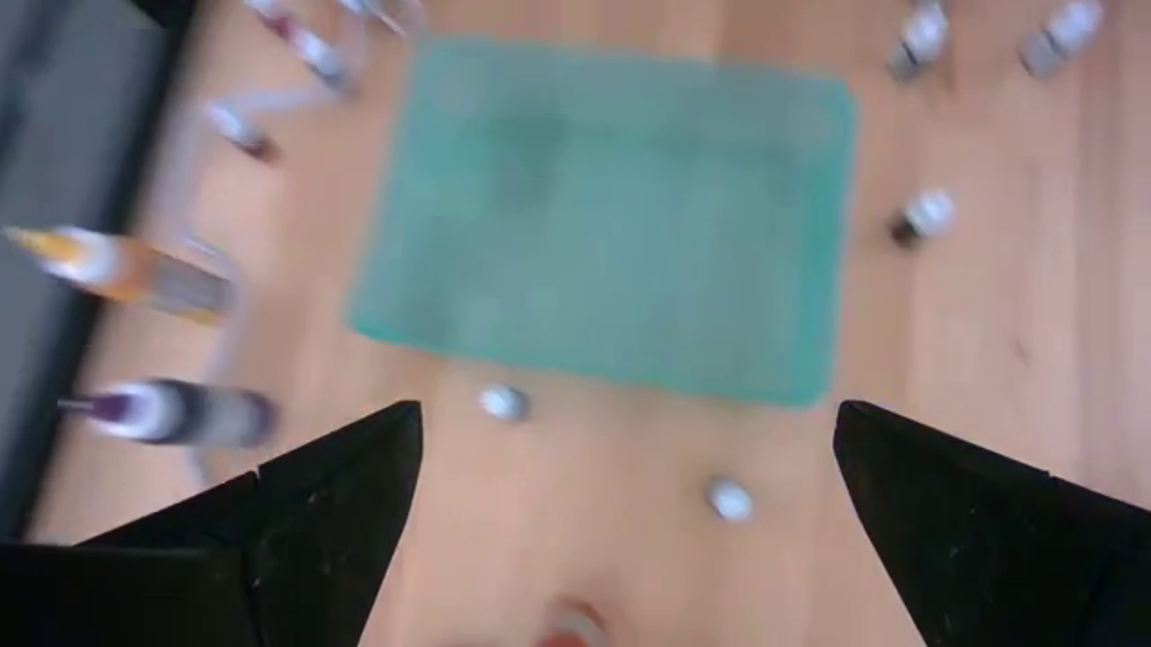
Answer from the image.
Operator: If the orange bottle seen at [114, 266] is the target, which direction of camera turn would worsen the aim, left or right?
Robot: right
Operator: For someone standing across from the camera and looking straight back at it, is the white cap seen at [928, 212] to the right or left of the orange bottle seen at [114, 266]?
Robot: left
